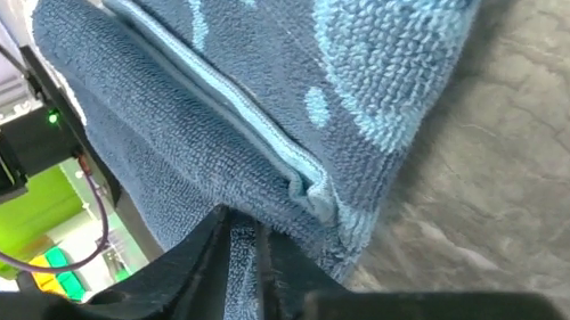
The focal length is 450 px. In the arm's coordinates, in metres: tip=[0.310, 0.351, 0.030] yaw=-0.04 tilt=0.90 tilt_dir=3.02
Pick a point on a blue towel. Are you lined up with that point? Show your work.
Blue towel: pixel (274, 59)
Where the gripper would land if lowered straight down: (281, 190)
Error right in the image ≈ 0.009 m
Error up in the image ≈ 0.062 m
Image right, in the arm's axes = (cos(yaw), sin(yaw)) = (cos(-0.04), sin(-0.04)) = (0.999, -0.040)
Image up, in the arm's axes = (-sin(yaw), cos(yaw)) = (0.040, 0.999)
Move = error right × image right + error up × image up = 0.009 × (0.999, -0.040) + 0.062 × (0.040, 0.999) = (0.011, 0.062) m
Goal = tip + move = (0.310, 0.351) + (0.011, 0.062) = (0.321, 0.413) m
Length of the move = √(0.011² + 0.062²) = 0.063 m
Lined up (within 0.02 m)? 0.063 ≥ 0.02, so no
